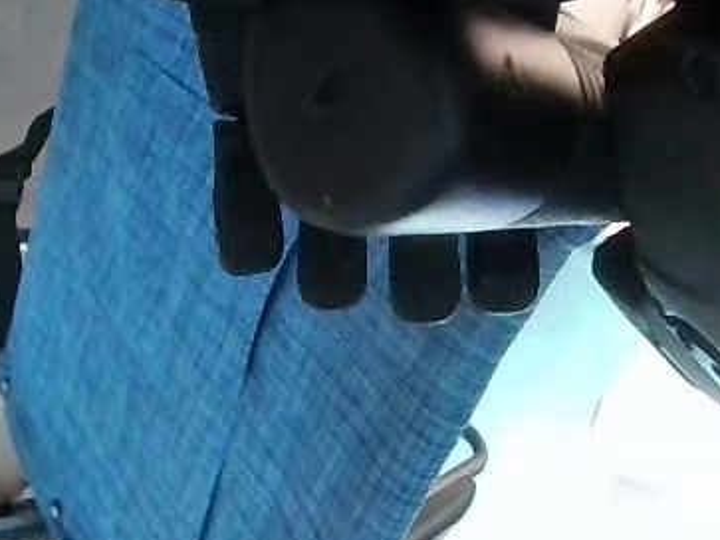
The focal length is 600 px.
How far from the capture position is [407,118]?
63mm

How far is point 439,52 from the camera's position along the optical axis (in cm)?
6.0

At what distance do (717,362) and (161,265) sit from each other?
287 mm

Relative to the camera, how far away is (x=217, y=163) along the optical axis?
0.464ft

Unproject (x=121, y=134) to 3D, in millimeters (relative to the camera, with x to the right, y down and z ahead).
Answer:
(-132, -77, 337)

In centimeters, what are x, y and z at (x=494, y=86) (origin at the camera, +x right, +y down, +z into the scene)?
(1.5, -2.0, 6.3)

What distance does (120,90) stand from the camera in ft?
1.097

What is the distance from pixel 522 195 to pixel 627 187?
16 millimetres

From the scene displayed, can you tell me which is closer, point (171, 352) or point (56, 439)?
point (171, 352)

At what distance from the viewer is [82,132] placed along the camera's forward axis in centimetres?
36.8

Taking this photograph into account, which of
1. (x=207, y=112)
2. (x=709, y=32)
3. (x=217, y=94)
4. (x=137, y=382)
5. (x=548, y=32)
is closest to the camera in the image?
(x=709, y=32)

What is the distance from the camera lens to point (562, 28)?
0.296 ft

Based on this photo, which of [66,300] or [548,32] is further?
[66,300]

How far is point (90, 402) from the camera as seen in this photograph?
0.416 meters

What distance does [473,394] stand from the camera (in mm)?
211

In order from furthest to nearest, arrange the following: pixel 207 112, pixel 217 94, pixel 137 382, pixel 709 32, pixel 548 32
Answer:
1. pixel 137 382
2. pixel 207 112
3. pixel 217 94
4. pixel 548 32
5. pixel 709 32

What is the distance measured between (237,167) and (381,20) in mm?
85

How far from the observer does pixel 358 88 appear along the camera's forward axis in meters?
0.066

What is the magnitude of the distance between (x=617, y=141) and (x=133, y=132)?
0.301 m

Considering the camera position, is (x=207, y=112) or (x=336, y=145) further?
(x=207, y=112)

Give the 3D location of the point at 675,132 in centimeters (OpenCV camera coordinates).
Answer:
(3.7, -1.6, 6.6)

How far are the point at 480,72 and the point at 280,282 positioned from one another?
208 mm

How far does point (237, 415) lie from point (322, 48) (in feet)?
0.822
